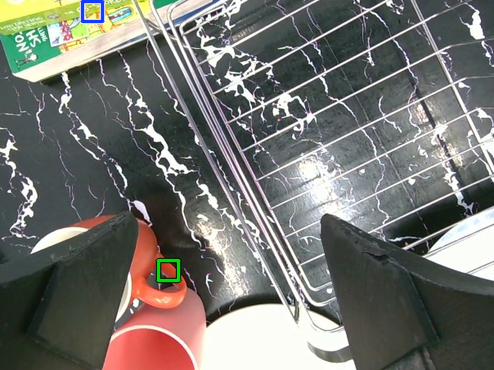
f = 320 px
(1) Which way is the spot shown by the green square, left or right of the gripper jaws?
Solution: Left
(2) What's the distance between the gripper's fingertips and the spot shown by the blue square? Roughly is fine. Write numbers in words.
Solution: Two hundred forty-five millimetres
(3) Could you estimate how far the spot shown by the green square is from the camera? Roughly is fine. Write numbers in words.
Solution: Two hundred ninety-six millimetres
